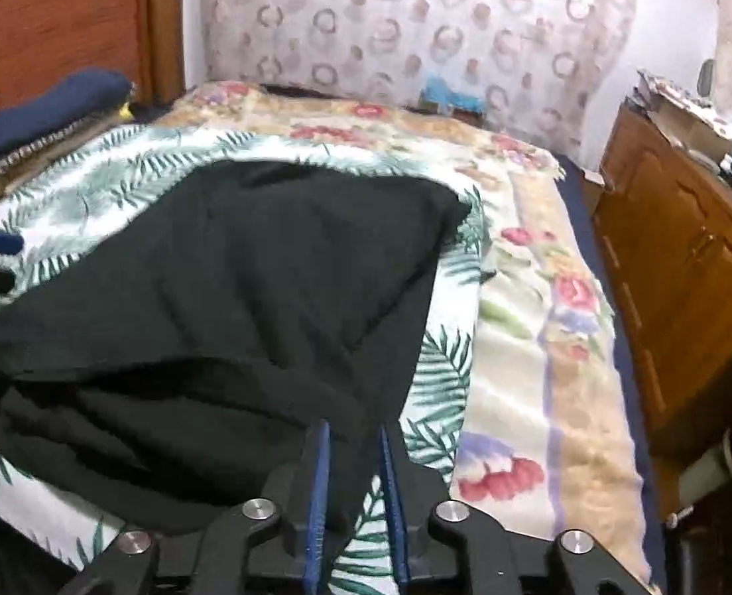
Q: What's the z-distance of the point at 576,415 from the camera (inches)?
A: ~21.2 in
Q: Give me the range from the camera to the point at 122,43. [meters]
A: ~1.024 m
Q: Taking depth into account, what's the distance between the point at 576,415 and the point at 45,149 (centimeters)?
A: ~85.7 cm
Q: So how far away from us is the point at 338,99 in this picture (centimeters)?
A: ~147.5 cm
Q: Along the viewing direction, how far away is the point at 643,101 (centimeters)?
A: ~147.2 cm
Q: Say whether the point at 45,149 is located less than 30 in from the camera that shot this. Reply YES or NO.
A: YES
